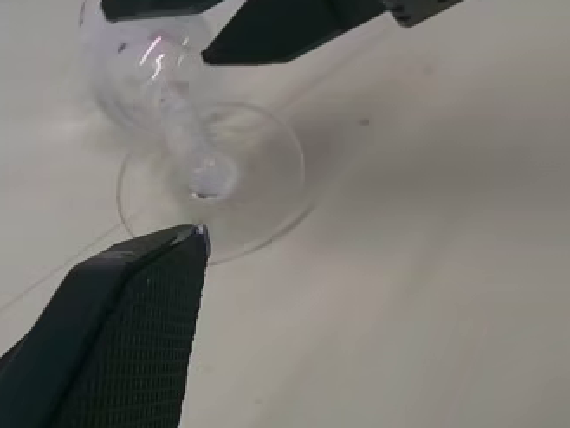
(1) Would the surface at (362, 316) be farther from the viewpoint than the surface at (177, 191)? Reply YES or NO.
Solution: NO
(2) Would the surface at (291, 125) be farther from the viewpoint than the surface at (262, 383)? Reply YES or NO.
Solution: YES
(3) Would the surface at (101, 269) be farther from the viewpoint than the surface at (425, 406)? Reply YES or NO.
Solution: NO
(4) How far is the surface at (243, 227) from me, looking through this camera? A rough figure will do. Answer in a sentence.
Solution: Looking through the camera, the surface at (243, 227) is about 287 millimetres away.
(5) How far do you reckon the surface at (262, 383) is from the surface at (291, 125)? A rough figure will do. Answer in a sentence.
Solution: The surface at (262, 383) and the surface at (291, 125) sit about 162 millimetres from each other.
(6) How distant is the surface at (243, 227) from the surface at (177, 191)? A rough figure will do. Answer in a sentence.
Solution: The direct distance between the surface at (177, 191) and the surface at (243, 227) works out to 43 millimetres.
